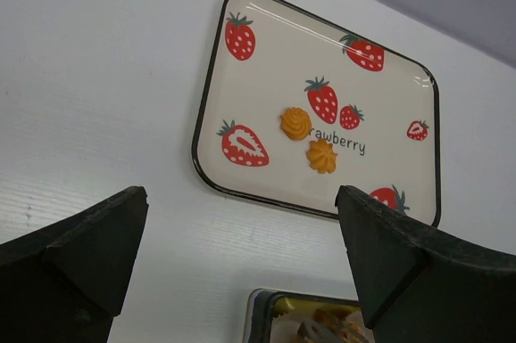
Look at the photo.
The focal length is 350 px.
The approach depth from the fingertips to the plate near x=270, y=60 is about 28.4 centimeters.
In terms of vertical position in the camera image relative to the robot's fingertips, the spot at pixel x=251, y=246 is further down.
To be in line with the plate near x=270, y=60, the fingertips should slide 2.7 centimeters right.
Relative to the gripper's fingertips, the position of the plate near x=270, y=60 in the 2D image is higher.
